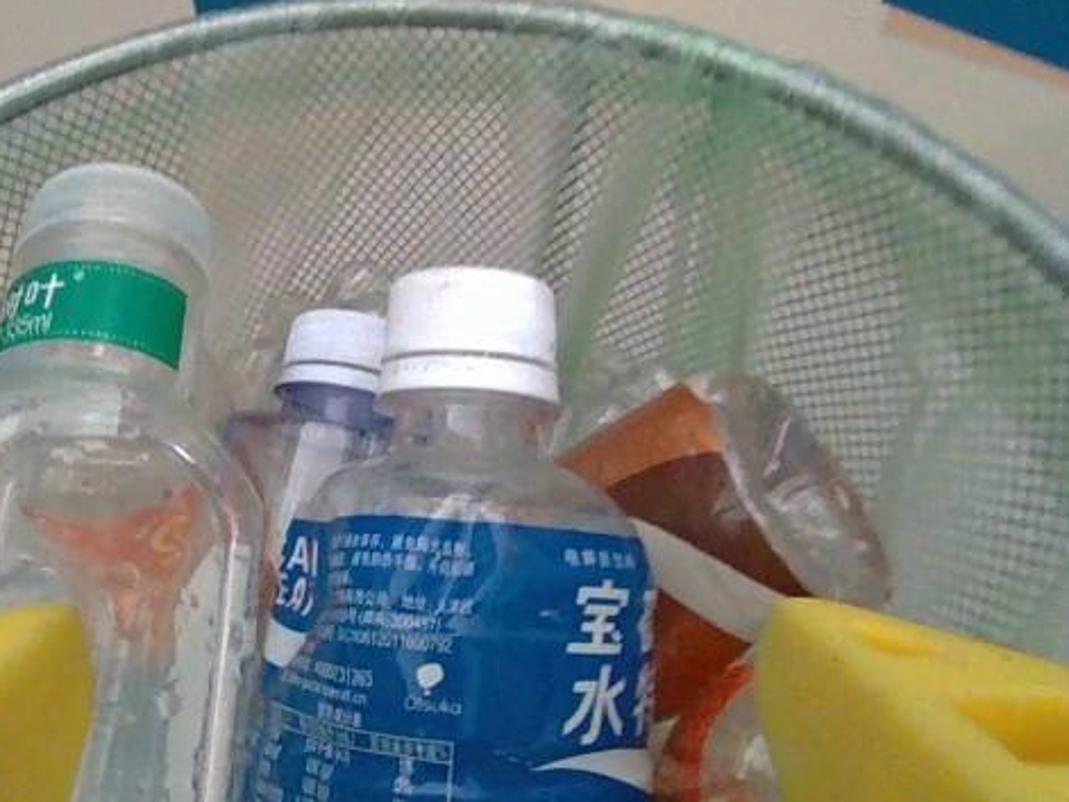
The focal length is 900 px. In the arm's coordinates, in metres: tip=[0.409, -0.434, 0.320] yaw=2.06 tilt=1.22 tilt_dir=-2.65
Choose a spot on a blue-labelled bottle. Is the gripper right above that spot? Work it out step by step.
Blue-labelled bottle: at (457, 714)
Where the gripper would land: (430, 739)
Offset right in the picture ≈ 0.004 m
Offset up in the picture ≈ 0.003 m
Picture right, in the arm's axes = (cos(yaw), sin(yaw)) = (cos(2.06), sin(2.06)) = (-0.470, 0.883)
Picture up, in the arm's axes = (-sin(yaw), cos(yaw)) = (-0.883, -0.470)
Move = offset right * picture right + offset up * picture up = 0.004 * (-0.470, 0.883) + 0.003 * (-0.883, -0.470) = (-0.005, 0.002) m
New position = tip + move = (0.409, -0.434) + (-0.005, 0.002) = (0.404, -0.432) m
Distance to move = sqrt((-0.005)^2 + 0.002^2) = 0.005 m
Lined up (within 0.02 m)? 0.005 < 0.02, so yes
